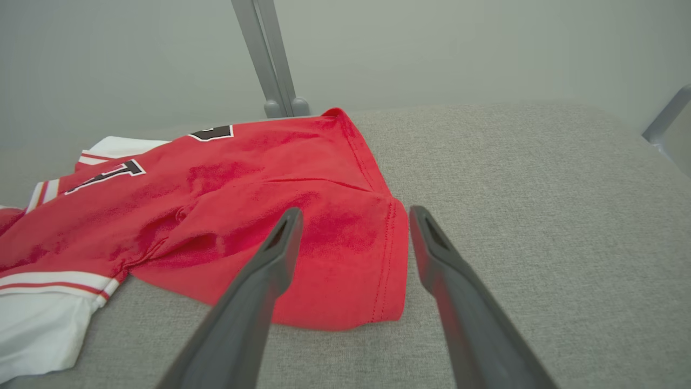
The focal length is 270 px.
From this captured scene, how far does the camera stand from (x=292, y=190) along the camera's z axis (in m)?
0.197

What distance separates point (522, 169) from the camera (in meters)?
0.264

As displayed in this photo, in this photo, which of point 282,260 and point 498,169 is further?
point 498,169

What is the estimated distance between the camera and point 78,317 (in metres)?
0.183

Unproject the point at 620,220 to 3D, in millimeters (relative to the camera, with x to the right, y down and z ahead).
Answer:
(236, 23, 220)

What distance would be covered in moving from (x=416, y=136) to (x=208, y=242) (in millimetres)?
241

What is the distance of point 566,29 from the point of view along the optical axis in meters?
0.506

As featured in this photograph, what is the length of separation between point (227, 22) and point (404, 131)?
443mm

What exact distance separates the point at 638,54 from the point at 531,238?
2.170 feet

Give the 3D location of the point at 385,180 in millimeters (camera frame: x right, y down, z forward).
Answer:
(39, -14, 264)

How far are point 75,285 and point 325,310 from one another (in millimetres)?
192

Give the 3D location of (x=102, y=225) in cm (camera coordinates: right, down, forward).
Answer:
(-20.1, 2.6, 21.3)

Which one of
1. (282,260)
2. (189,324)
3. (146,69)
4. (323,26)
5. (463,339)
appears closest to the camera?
(463,339)

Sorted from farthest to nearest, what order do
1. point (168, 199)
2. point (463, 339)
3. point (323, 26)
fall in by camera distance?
point (323, 26) > point (168, 199) > point (463, 339)

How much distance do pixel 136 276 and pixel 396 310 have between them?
0.656 ft

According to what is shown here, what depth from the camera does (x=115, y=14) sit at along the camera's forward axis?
497mm

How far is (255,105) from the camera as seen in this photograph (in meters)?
0.649

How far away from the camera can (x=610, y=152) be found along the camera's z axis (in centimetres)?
27.7

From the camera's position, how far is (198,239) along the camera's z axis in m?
0.205

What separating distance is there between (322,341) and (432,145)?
0.225 meters

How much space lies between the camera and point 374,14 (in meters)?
0.500

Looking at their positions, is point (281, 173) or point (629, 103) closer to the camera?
point (281, 173)

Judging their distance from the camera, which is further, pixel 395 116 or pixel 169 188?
pixel 395 116
